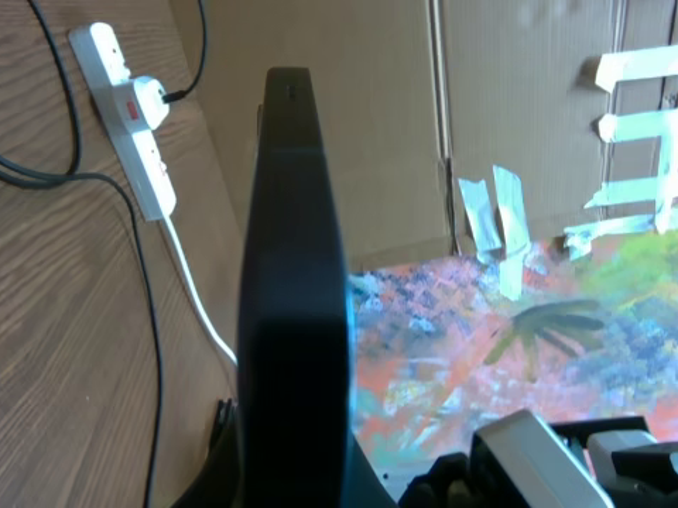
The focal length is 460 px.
**I'd like the distance from the camera to pixel <510, 148>. Give it in metres. Return JSON.**
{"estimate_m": 0.941}

**Looking at this photo, what's the depth of pixel <512, 106>? Give it in metres. Return JSON.**
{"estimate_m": 0.903}

**In this picture, how far from the camera is pixel <617, 390>? Give it in metres. Return JSON.**
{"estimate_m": 1.288}

